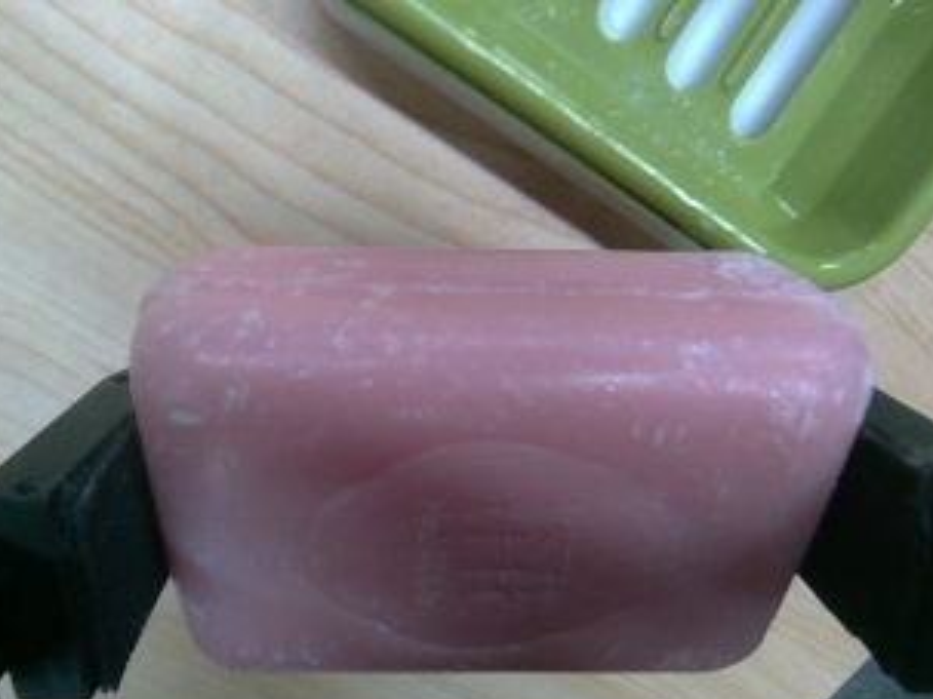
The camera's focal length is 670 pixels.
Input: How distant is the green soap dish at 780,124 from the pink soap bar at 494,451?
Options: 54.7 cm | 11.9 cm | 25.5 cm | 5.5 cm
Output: 11.9 cm
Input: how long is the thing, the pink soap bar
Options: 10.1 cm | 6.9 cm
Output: 6.9 cm
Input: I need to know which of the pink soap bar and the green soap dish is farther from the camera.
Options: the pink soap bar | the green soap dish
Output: the green soap dish
